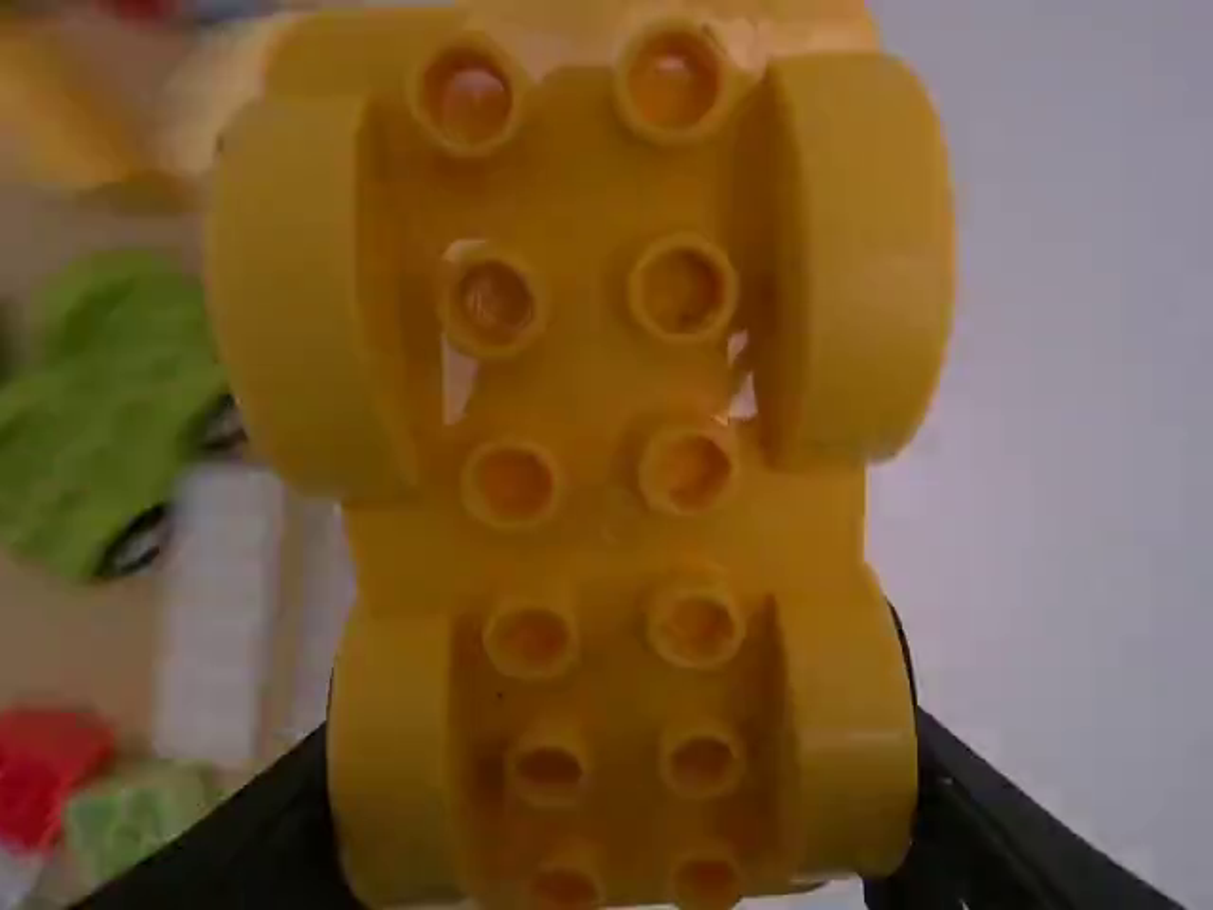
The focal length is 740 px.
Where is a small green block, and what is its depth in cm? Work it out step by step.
Location: (120, 819)
Edges: (69, 848), (203, 781)
Apparent size = √((203 - 69)² + (848 - 781)²) = 150 px
Actual size ≈ 4.7 cm
Depth = focal length × actual size / apparent size = 740 × 4.7 / 150 = 23.2 cm
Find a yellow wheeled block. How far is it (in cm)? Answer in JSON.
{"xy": [582, 302], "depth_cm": 6.5}
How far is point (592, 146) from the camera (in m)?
0.063
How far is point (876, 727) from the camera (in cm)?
6.6
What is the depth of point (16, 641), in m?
0.239
